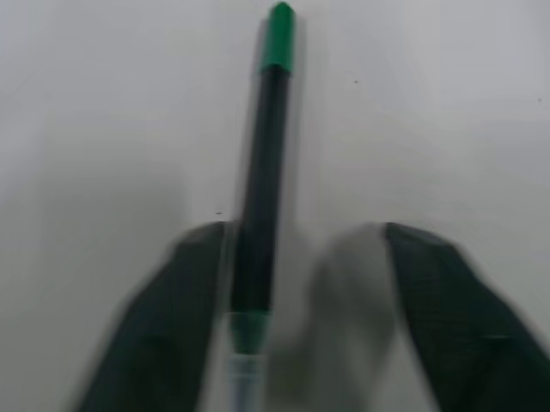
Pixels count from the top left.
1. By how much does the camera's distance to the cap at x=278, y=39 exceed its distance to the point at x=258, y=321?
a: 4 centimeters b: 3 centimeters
b
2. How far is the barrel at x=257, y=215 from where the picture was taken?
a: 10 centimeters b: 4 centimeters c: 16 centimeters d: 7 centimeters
a
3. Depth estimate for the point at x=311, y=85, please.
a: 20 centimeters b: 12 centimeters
b
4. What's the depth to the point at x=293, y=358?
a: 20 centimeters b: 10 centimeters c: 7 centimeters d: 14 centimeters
b
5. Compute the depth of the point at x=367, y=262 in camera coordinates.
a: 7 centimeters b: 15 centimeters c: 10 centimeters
c
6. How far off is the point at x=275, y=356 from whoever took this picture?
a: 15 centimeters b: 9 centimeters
b
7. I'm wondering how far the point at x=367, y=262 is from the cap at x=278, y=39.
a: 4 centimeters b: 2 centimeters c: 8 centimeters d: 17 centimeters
c
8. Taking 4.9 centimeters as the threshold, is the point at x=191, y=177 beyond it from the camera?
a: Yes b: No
a
